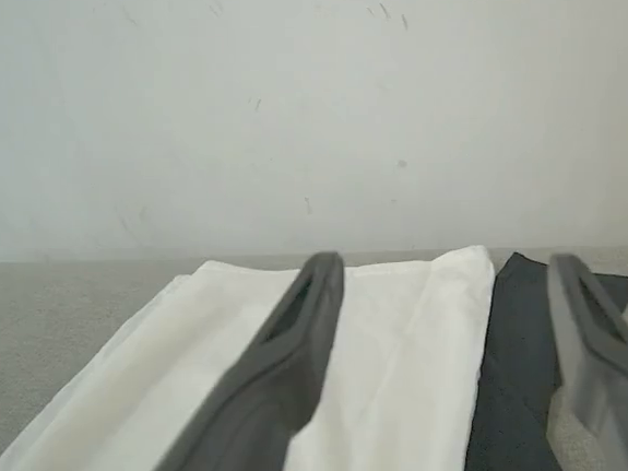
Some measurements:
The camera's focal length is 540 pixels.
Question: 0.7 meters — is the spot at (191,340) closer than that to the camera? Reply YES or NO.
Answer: YES

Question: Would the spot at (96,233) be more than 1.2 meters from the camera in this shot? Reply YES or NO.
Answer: NO

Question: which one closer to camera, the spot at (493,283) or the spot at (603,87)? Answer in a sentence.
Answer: For the spot at (493,283) versus the spot at (603,87), closer to the camera is the spot at (493,283).

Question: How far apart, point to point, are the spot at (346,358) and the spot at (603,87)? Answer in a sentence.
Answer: distance from the spot at (346,358) to the spot at (603,87) is roughly 0.35 meters

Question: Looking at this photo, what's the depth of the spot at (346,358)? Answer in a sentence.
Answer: From the look of it, the spot at (346,358) is 0.37 meters from the camera.

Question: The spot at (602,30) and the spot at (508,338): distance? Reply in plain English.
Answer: Straight-line distance, the spot at (602,30) to the spot at (508,338): 0.31 meters.

